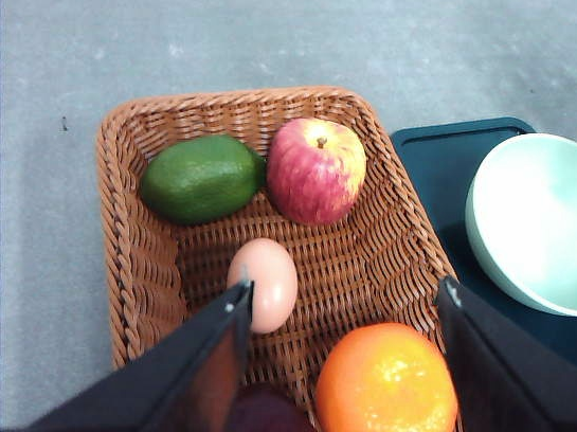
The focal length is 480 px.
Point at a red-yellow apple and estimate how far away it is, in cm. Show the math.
Position in the image: (318, 156)
Endpoints: (316, 119), (316, 223)
Size in pixels = 223 - 119 = 104 px
True size ≈ 7.5 cm
Distance = focal length × true size / size in pixels = 480 × 7.5 / 104 = 34.6 cm
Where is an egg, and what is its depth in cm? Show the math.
Position in the image: (260, 262)
Endpoints: (244, 245), (285, 319)
Size in pixels = √((285 - 244)² + (319 - 245)²) = 85 px
True size ≈ 5.3 cm
Distance = focal length × true size / size in pixels = 480 × 5.3 / 85 = 29.9 cm
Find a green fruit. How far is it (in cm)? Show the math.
Position in the image: (202, 178)
Endpoints: (140, 195), (264, 164)
Size in pixels = √((264 - 140)² + (195 - 164)²) = 128 px
True size ≈ 8.4 cm
Distance = focal length × true size / size in pixels = 480 × 8.4 / 128 = 31.5 cm
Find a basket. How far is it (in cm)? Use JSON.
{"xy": [372, 267], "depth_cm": 35.2}
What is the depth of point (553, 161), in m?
0.40
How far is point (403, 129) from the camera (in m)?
0.46
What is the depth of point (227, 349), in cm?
10.2
